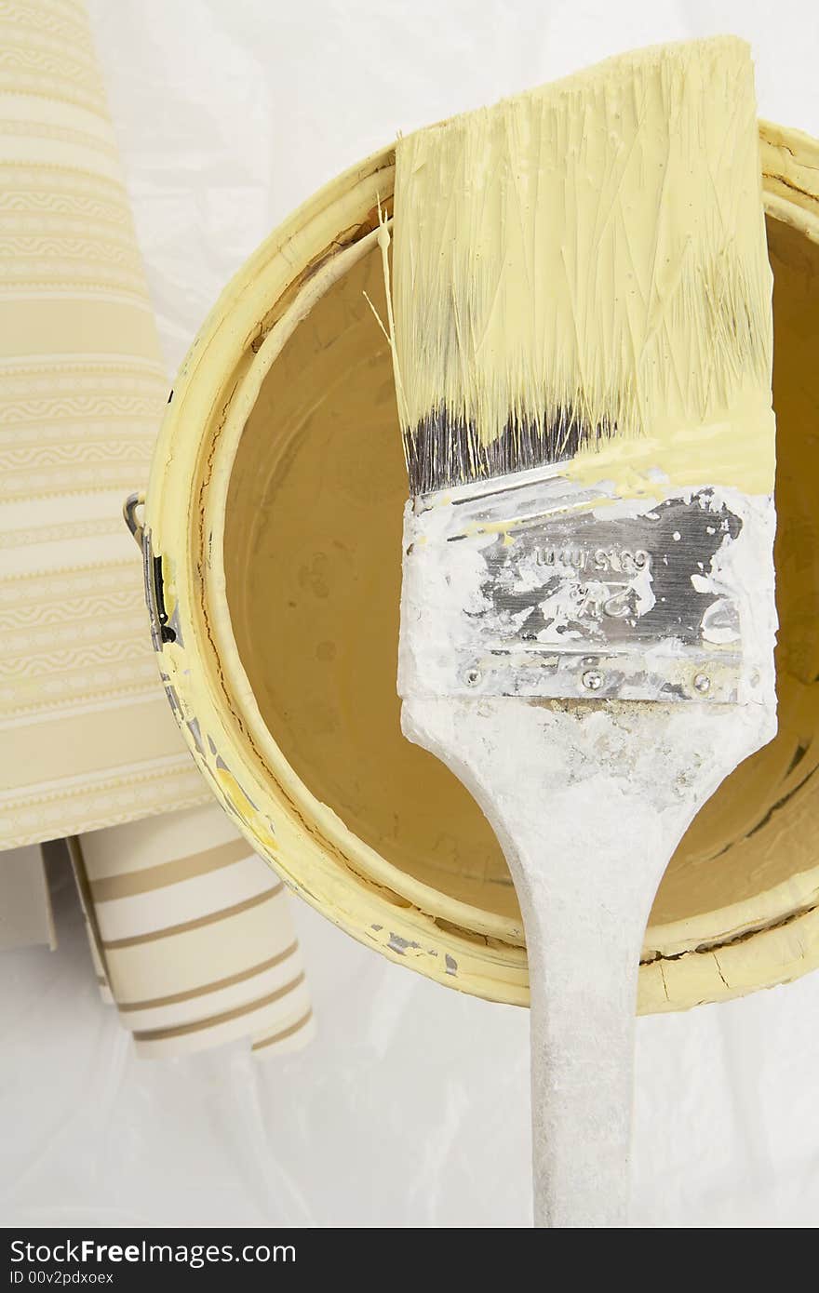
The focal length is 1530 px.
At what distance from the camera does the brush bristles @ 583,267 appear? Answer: Estimated at 25.5 centimetres.
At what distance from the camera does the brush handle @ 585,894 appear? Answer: Estimated at 25.5 centimetres.
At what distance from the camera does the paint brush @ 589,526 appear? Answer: Estimated at 25.1 centimetres.
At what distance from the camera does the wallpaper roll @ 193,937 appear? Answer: Estimated at 36.6 centimetres.
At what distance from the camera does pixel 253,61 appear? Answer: Estimated at 42.5 centimetres.
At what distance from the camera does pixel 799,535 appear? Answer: Estimated at 34.1 centimetres.
